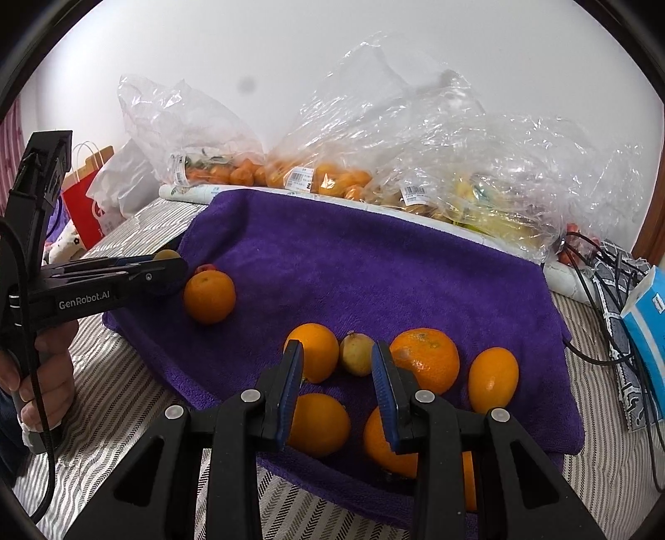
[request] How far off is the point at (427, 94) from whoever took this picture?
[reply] 26.4 cm
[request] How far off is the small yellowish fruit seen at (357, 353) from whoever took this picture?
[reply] 13.8 cm
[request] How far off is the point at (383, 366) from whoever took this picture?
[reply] 9.5 cm
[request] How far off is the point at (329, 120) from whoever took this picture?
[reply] 31.4 cm
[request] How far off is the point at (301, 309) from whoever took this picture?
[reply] 18.7 cm
